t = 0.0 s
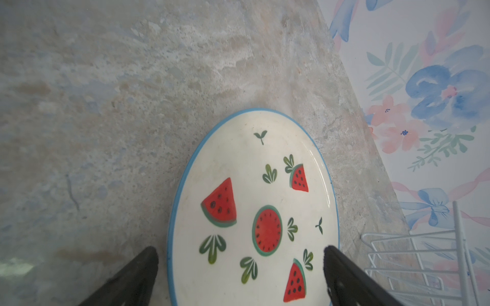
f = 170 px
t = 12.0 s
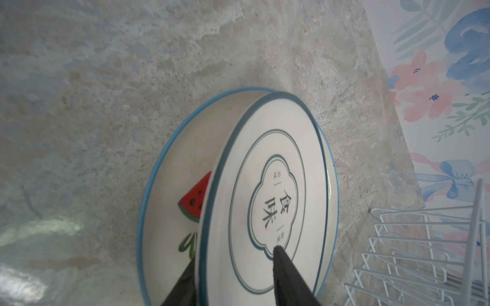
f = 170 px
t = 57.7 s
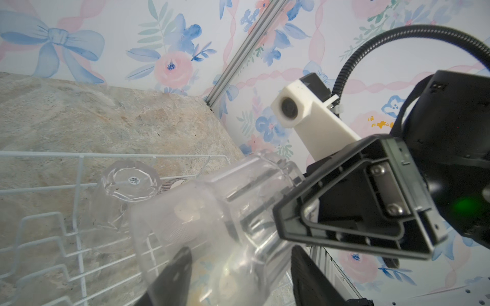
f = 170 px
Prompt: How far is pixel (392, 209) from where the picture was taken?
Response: Estimated at 96 mm.

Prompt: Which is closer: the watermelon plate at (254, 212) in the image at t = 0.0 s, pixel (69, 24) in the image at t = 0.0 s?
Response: Pixel (69, 24) in the image at t = 0.0 s is in front.

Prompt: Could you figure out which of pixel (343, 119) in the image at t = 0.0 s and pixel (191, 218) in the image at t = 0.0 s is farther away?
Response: Pixel (343, 119) in the image at t = 0.0 s is the farther one.

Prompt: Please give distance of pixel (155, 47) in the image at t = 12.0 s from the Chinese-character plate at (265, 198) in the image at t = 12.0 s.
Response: Best guess: 130 mm.

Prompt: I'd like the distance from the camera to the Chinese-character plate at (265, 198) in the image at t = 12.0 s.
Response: That's 134 mm.

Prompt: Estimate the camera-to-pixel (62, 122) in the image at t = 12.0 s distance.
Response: That's 94 mm.

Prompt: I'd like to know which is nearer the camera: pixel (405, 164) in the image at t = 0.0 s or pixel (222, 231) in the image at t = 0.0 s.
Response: Closer: pixel (222, 231) in the image at t = 0.0 s

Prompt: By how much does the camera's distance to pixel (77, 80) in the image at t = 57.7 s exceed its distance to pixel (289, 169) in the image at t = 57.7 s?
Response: Pixel (77, 80) in the image at t = 57.7 s sits 279 mm further back.

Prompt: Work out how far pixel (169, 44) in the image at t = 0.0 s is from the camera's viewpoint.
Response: Around 138 mm.

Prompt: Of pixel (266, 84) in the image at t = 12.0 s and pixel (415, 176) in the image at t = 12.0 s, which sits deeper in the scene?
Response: The more distant is pixel (415, 176) in the image at t = 12.0 s.

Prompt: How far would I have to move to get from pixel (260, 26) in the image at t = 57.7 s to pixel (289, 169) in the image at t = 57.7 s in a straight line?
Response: It's about 687 mm.

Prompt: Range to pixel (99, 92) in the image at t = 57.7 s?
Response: Close to 401 mm.

